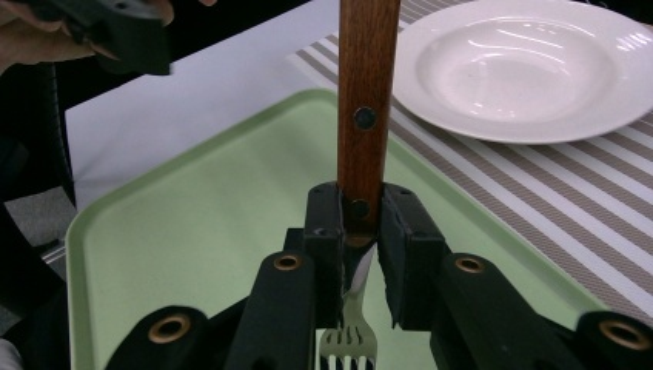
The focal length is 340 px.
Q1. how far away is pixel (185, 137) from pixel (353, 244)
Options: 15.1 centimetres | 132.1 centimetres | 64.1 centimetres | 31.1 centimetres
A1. 31.1 centimetres

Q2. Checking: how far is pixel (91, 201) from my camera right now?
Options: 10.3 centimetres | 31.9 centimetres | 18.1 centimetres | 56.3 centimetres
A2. 31.9 centimetres

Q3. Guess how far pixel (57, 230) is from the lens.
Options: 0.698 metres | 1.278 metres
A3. 1.278 metres

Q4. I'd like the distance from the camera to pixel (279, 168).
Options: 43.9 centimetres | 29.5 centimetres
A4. 29.5 centimetres

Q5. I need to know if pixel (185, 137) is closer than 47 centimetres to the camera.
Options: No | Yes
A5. Yes

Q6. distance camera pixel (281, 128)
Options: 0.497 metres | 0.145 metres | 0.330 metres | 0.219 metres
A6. 0.330 metres

